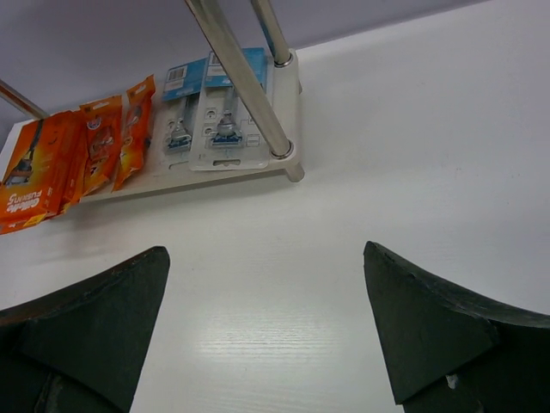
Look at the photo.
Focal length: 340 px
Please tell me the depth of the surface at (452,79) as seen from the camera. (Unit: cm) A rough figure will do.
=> Somewhere near 46cm.
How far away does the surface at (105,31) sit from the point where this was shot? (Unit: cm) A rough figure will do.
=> The depth is 57cm.
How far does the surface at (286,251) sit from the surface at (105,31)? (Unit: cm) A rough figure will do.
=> About 49cm, straight-line.
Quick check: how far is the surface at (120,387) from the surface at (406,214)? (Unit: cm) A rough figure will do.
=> Roughly 36cm in a straight line.
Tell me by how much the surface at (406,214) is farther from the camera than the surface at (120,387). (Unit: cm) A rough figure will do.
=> The surface at (406,214) is 30cm farther back.
